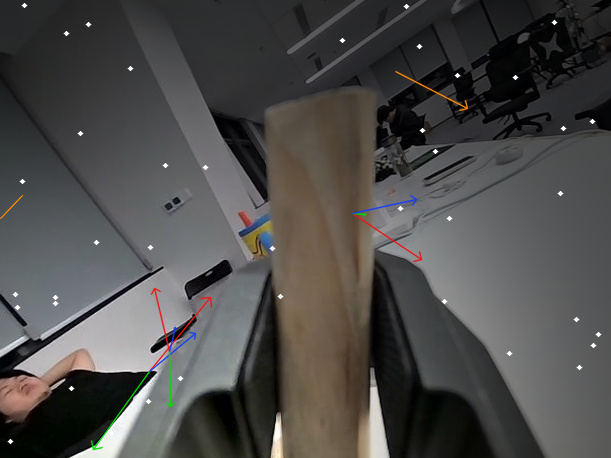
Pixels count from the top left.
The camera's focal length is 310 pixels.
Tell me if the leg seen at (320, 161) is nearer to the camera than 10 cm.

Yes

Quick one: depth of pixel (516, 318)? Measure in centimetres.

28.6

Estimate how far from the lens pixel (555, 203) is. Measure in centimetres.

43.4

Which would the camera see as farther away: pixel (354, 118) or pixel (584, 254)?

pixel (584, 254)

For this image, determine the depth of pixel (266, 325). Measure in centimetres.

6.5

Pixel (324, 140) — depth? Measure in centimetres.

6.6

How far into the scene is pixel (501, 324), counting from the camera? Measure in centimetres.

29.0

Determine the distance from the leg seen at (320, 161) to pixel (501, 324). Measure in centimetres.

31.1

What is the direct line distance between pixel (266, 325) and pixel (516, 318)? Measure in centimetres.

31.3

